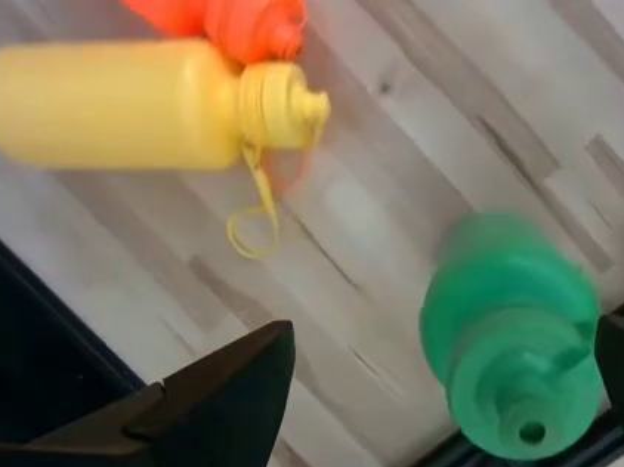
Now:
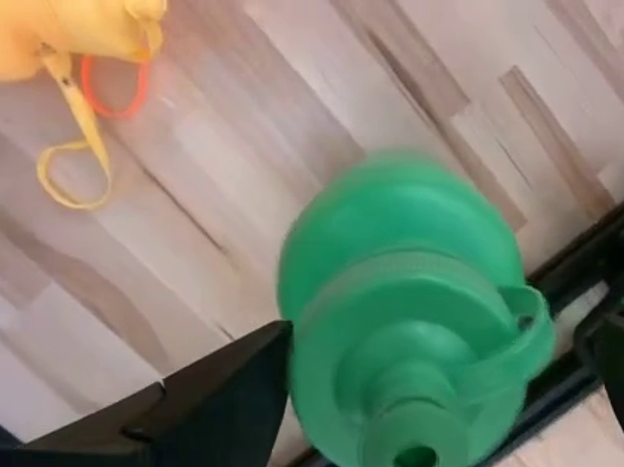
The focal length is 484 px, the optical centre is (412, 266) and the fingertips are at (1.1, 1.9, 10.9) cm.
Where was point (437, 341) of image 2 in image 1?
[537, 362]
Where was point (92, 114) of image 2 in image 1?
[269, 188]
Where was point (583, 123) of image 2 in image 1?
out of view
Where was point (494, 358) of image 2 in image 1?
[576, 367]
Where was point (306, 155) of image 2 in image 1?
[425, 211]
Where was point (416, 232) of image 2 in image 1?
[517, 289]
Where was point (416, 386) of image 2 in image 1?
[527, 390]
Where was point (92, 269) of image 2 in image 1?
[258, 303]
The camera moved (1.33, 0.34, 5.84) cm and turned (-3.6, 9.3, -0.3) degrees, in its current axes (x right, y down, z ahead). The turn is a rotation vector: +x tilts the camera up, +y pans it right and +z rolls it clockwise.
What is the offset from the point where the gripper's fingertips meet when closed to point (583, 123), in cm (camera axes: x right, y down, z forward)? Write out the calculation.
Same point in image 1: out of view, so can't triangulate
Depth by eye ≈ 25.4 cm
Right of the camera = (x - centre x) * depth / focal length = (583 - 412) * 25.4 / 484 = 9.0 cm
Down from the camera = (y - centre y) * depth / focal length = (123 - 266) * 25.4 / 484 = -7.5 cm
Offset = (right, down, depth) - fingertips = (9.0, -7.5, 25.4) - (1.1, 1.9, 10.9) = (7.9, -9.4, 14.5) cm
Between the fingers? no
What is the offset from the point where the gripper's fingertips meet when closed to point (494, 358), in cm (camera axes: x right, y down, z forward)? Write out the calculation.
Same point in image 1: (576, 367)
Lens distortion: too large to triangulate
Depth by eye ≈ 10.1 cm
Right of the camera = (x - centre x) * depth / focal length = (494 - 412) * 10.1 / 484 = 1.7 cm
Down from the camera = (y - centre y) * depth / focal length = (358 - 266) * 10.1 / 484 = 1.9 cm
Offset = (right, down, depth) - fingertips = (1.7, 1.9, 10.1) - (1.1, 1.9, 10.9) = (0.6, 0.0, -0.8) cm
Between the fingers? yes
